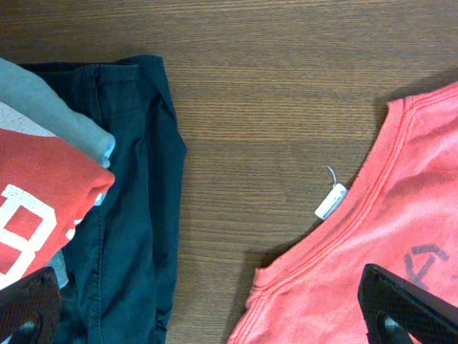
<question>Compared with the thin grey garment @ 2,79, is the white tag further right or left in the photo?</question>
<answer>Right</answer>
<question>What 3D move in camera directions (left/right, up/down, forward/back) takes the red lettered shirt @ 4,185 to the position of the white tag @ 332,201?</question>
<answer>Right by 20.9cm, then down by 1.6cm, then forward by 9.0cm</answer>
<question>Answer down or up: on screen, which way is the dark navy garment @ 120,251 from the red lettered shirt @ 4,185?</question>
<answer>Down</answer>
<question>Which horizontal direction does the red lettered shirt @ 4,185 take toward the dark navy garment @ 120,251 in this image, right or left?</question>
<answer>Right</answer>
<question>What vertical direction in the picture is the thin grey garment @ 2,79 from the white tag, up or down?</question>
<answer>Up</answer>
